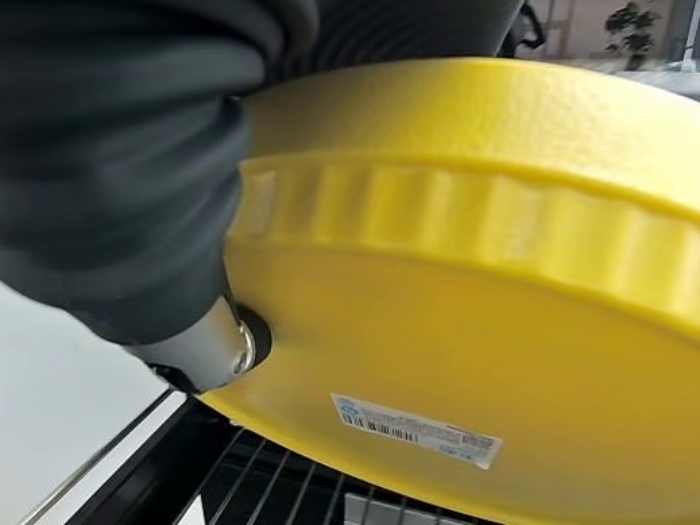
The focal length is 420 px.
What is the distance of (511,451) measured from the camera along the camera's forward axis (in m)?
0.148

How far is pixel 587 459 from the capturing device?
135mm

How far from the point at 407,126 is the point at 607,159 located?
0.031 m

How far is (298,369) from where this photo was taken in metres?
0.146

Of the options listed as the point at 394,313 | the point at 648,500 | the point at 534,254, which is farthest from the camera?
the point at 648,500

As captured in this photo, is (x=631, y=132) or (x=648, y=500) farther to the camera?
(x=648, y=500)

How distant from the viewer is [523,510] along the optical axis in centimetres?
17.9

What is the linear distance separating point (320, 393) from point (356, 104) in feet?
0.373

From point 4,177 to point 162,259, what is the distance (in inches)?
0.88

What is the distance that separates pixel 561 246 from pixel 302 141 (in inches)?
1.82

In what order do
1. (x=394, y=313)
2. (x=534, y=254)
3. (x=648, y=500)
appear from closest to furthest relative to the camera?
(x=534, y=254) < (x=394, y=313) < (x=648, y=500)

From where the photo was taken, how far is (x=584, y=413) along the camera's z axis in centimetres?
11.3

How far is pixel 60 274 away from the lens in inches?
2.40

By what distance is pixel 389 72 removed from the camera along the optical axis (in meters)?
0.075

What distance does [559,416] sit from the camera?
118 millimetres

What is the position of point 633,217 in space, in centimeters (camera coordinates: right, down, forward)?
(4.3, -0.7, 6.7)

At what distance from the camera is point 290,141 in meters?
0.077

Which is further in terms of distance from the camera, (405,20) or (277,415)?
(277,415)

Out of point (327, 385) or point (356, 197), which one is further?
point (327, 385)

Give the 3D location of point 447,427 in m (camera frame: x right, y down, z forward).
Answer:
(0.033, 0.056, 0.145)

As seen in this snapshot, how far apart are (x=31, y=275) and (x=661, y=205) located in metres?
0.094

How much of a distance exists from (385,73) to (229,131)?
0.030 m

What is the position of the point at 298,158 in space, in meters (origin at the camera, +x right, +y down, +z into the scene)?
(-0.009, -0.019, 0.076)
